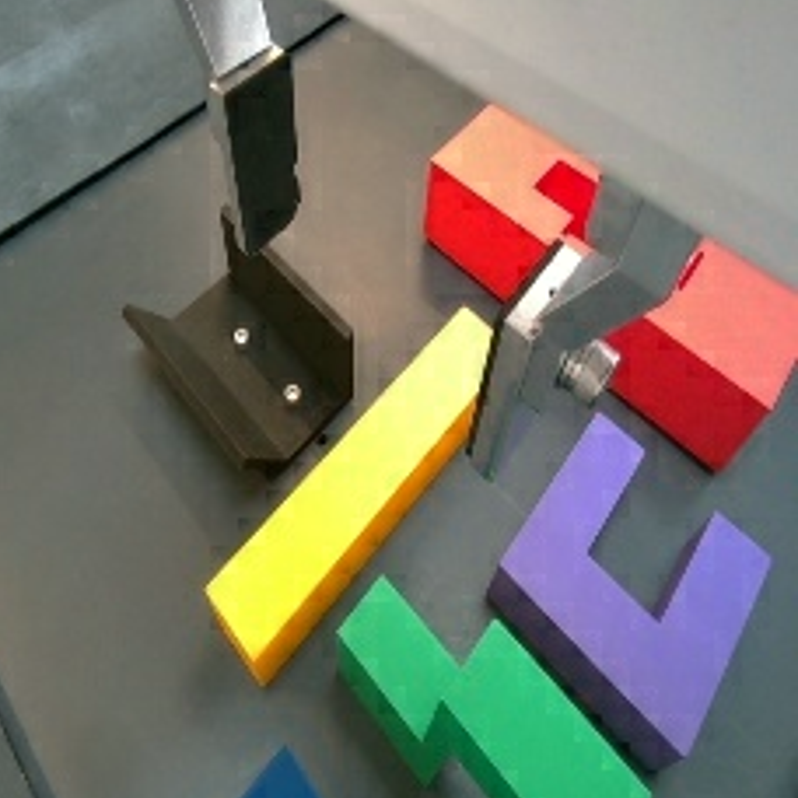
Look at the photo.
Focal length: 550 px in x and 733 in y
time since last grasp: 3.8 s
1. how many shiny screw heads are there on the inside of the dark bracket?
there are two shiny screw heads on it.
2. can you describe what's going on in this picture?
a gripper is reaching in over a gray surface with several brightly colored blocks on it. there are red, yellow, purple and green pieces plus a bit of a blue one at the bottom edge. a dark angled bracket sits on the left.
3. How far away does the object near x=246, y=365 sit from the point where this was shot?
14 in
4. Tell me how wide the yellow bar near x=351, y=498 is.
2 in
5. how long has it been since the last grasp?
3.8 seconds
